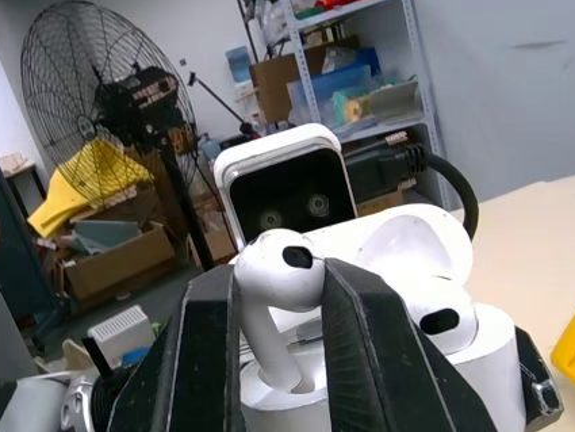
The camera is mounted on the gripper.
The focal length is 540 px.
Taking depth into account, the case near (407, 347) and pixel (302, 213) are 12.2 cm apart.
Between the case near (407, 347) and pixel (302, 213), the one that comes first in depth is the case near (407, 347).
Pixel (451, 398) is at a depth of 6.4 cm.
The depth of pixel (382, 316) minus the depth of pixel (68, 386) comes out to -22.7 cm.
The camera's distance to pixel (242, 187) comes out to 18.4 cm.
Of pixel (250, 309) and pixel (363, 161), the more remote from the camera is pixel (363, 161).
